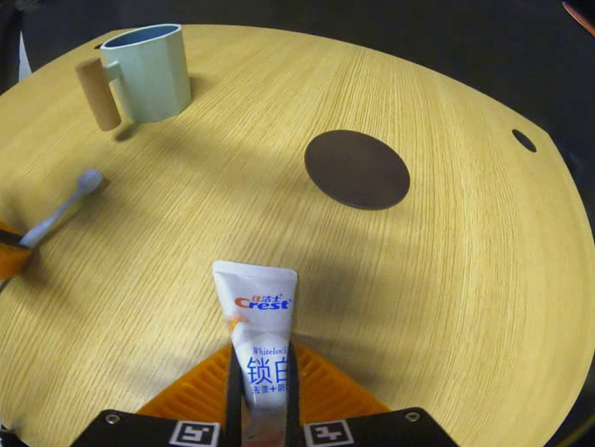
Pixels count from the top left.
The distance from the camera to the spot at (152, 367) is 13.3cm.
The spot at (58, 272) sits 15.0cm from the camera.
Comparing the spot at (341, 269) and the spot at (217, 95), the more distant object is the spot at (217, 95).
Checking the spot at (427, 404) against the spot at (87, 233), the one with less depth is the spot at (427, 404).
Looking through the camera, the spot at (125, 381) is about 12.3cm away.
